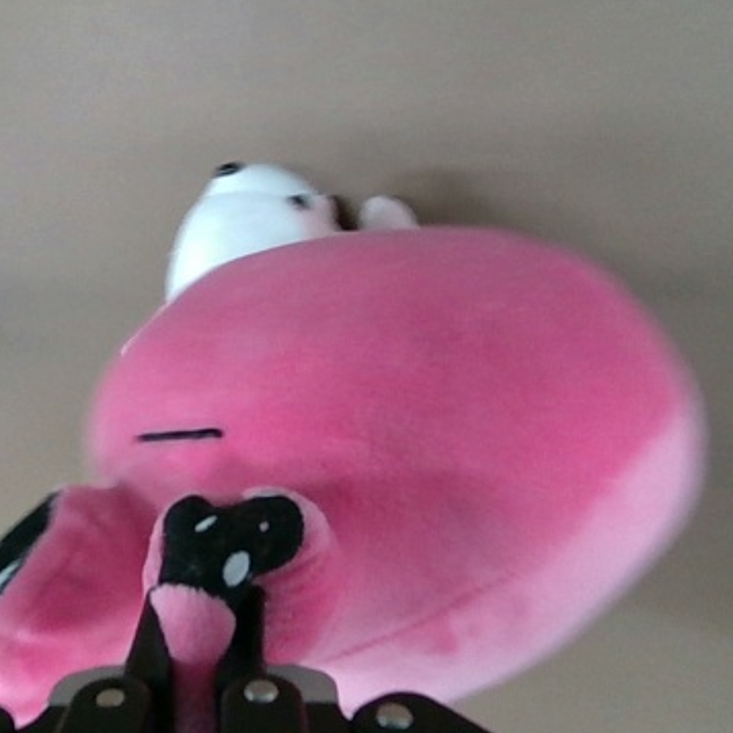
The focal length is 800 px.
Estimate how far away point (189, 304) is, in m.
0.219
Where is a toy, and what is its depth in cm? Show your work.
Pixel: (428, 434)
Edge pixels: (105, 374), (539, 658)
Apparent size = sqrt((539 - 105)^2 + (658 - 374)^2) = 519 px
Actual size: about 12.6 cm
Depth = focal length * actual size / apparent size = 800 * 12.6 / 519 = 19.4 cm
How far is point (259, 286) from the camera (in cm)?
21.5
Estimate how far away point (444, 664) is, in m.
0.166
